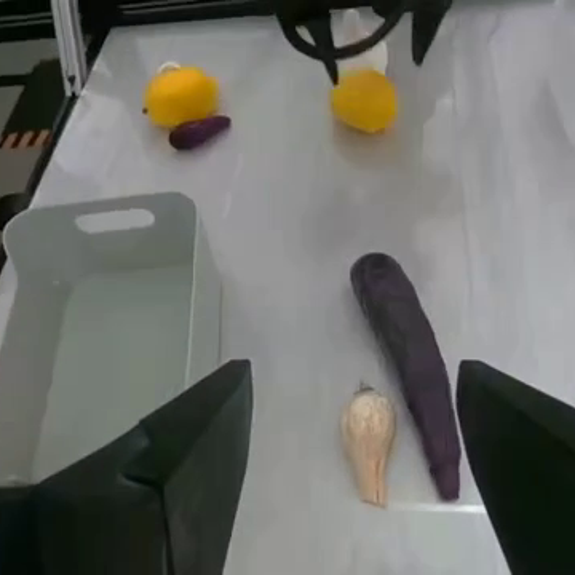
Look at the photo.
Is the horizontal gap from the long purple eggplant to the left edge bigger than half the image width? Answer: yes
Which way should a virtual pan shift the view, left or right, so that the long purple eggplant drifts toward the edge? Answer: left
